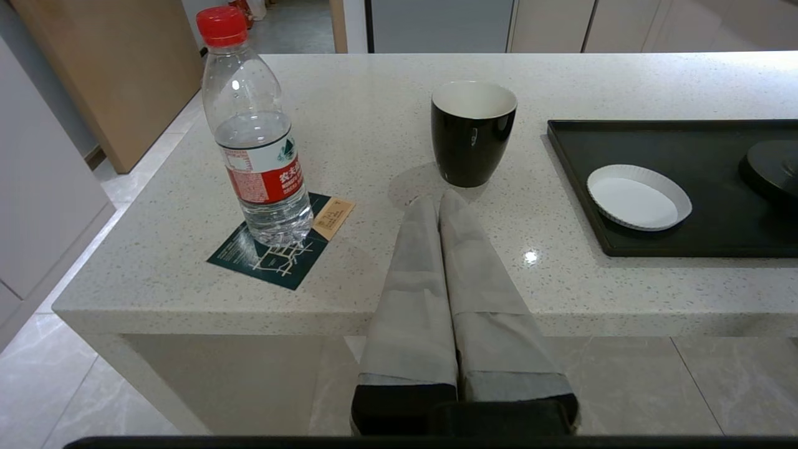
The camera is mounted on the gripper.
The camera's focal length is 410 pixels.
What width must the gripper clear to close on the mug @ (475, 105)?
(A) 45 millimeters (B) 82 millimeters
B
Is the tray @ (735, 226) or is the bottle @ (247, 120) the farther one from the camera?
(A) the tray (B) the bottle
A
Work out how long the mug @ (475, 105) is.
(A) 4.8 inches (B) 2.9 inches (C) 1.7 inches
A
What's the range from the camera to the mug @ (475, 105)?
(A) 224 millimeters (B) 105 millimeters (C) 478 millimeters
C
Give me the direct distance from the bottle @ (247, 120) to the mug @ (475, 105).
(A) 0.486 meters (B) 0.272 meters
B
